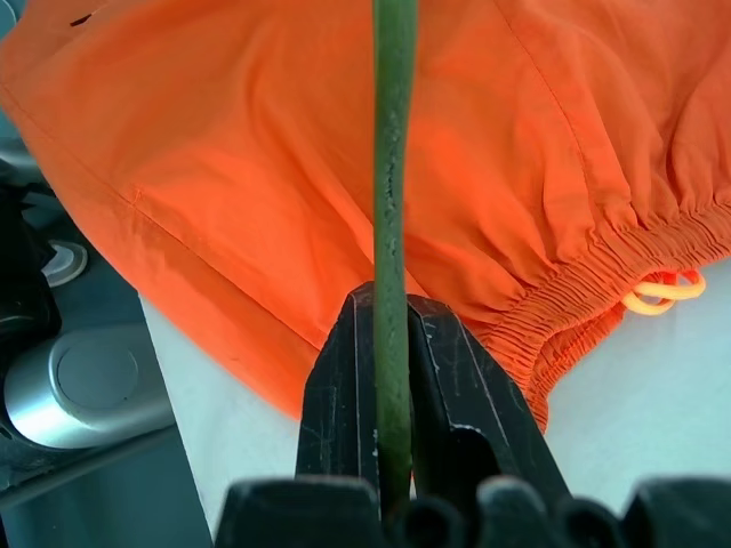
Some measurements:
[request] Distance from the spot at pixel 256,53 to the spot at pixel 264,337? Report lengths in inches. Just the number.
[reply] 5.5
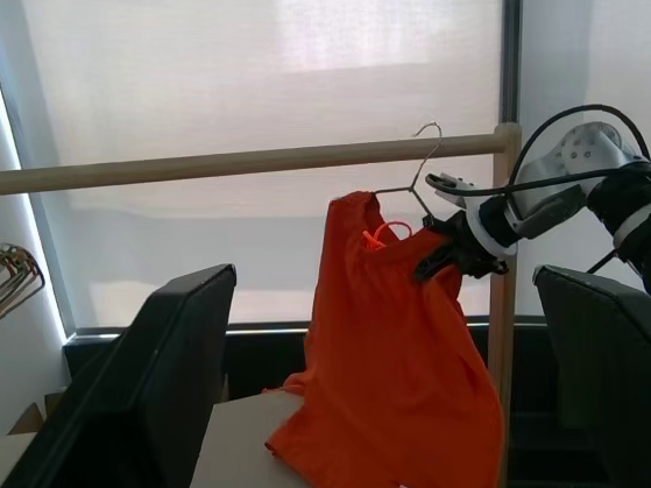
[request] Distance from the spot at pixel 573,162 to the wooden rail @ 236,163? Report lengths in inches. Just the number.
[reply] 15.0
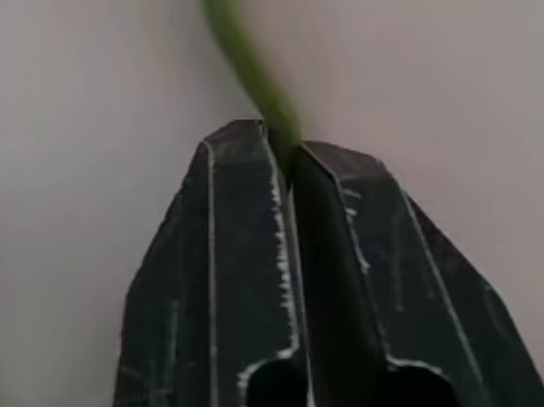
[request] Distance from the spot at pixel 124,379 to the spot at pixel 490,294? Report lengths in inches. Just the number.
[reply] 1.3
